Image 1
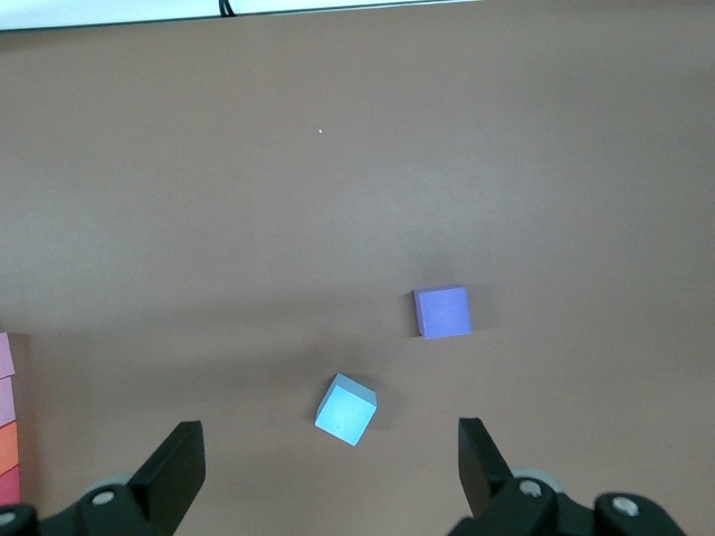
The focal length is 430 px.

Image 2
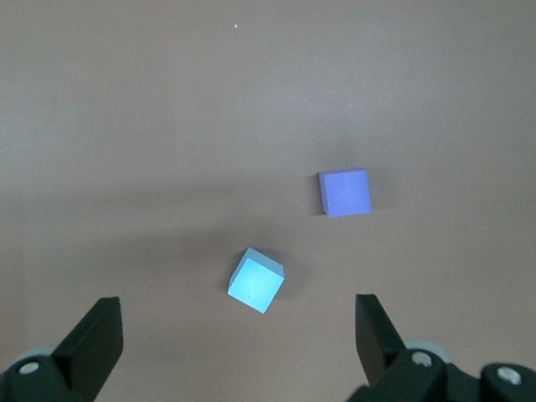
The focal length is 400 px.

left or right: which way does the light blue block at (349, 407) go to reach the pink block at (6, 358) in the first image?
left

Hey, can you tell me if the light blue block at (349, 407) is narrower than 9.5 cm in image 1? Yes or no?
Yes

